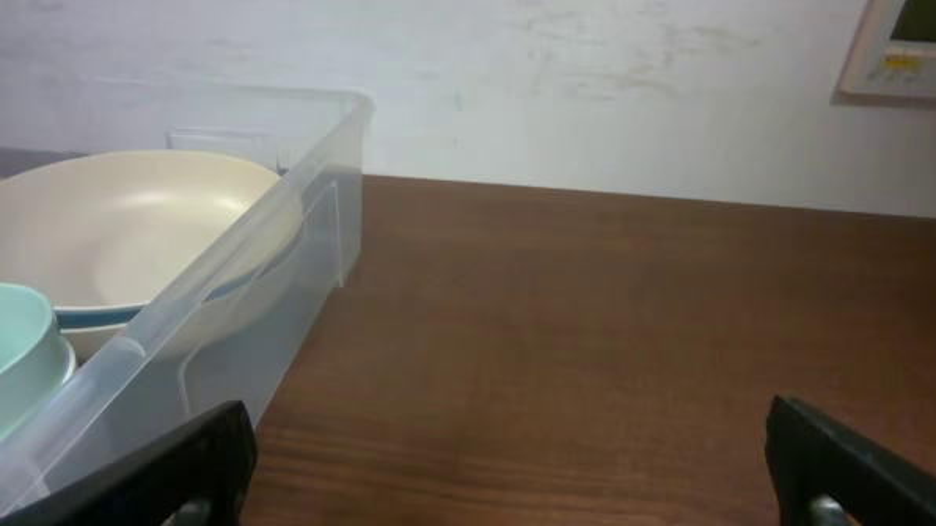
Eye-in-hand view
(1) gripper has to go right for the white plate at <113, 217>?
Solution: No
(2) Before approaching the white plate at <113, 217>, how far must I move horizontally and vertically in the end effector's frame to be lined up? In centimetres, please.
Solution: 30.1 centimetres left and 7.4 centimetres down
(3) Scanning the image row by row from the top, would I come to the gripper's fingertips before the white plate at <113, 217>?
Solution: No
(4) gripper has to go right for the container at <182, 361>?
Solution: No
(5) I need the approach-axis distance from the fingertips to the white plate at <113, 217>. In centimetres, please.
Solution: Approximately 29.1 centimetres
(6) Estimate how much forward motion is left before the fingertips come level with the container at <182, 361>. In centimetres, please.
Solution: Approximately 8.6 centimetres
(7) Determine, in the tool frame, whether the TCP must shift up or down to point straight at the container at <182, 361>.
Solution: Down
